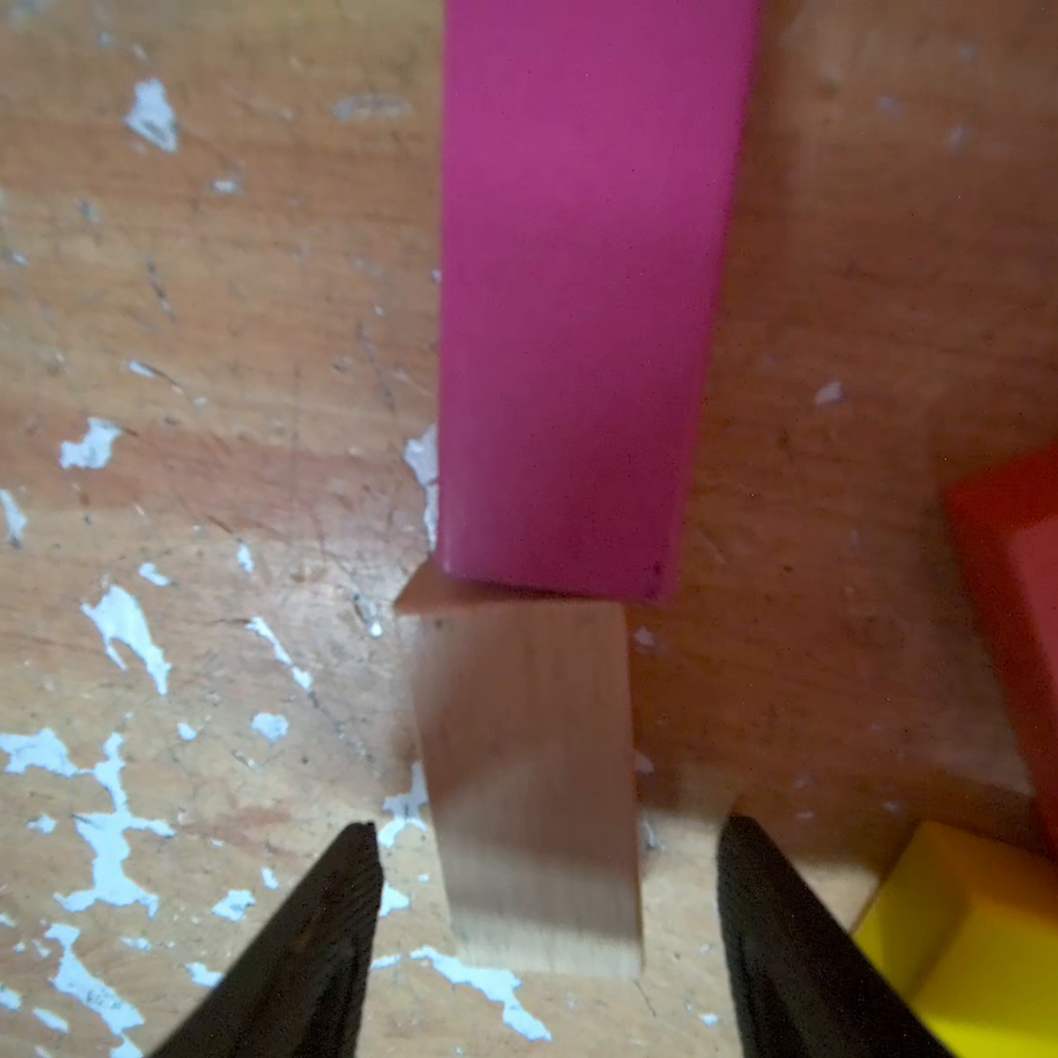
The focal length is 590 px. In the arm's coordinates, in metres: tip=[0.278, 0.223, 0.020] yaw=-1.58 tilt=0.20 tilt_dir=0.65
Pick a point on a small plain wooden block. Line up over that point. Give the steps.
Small plain wooden block: pixel (528, 780)
Spot straight below the gripper: (556, 854)
Gap right in the image ≈ -0.003 m
Gap up in the image ≈ 0.020 m
Image right, in the arm's axes = (cos(yaw), sin(yaw)) = (cos(-1.58), sin(-1.58)) = (-0.009, -1.000)
Image up, in the arm's axes = (-sin(yaw), cos(yaw)) = (1.000, -0.009)
Move = gap right × image right + gap up × image up = -0.003 × (-0.009, -1.000) + 0.020 × (1.000, -0.009) = (0.020, 0.003) m
Goal = tip + move = (0.278, 0.223) + (0.020, 0.003) = (0.298, 0.226) m
Distance to move = √(0.020² + 0.003²) = 0.02022 m
Lined up before the move (within 0.02 m)? 0.02022 ≥ 0.02, so no
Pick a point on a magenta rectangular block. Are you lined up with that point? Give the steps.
Magenta rectangular block: pixel (583, 294)
Spot straight below the gripper: (556, 854)
Gap right in the image ≈ 0.003 m
Gap up in the image ≈ 0.079 m
Image right, in the arm's axes = (cos(yaw), sin(yaw)) = (cos(-1.58), sin(-1.58)) = (-0.009, -1.000)
Image up, in the arm's axes = (-sin(yaw), cos(yaw)) = (1.000, -0.009)
Move = gap right × image right + gap up × image up = 0.003 × (-0.009, -1.000) + 0.079 × (1.000, -0.009) = (0.079, -0.004) m
Goal = tip + move = (0.278, 0.223) + (0.079, -0.004) = (0.357, 0.219) m
Distance to move = √(0.079² + (-0.004)²) = 0.079 m
Lined up (within 0.02 m)? 0.079 ≥ 0.02, so no
